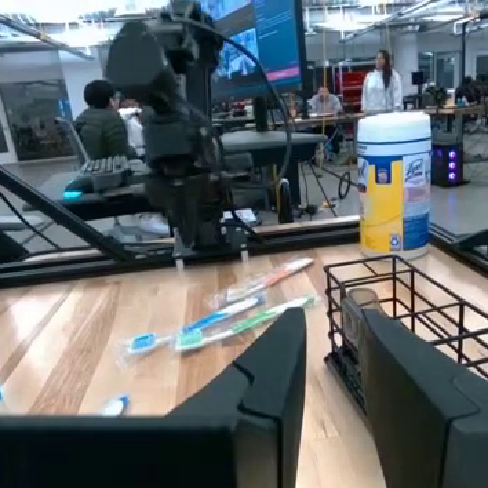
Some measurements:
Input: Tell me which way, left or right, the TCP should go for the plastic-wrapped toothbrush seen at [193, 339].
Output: Aligning the TCP with the plastic-wrapped toothbrush seen at [193, 339] requires a shift to the left.
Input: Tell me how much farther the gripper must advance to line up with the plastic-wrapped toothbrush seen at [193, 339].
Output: The axial distance from the jaws to the plastic-wrapped toothbrush seen at [193, 339] is 34.1 centimetres.
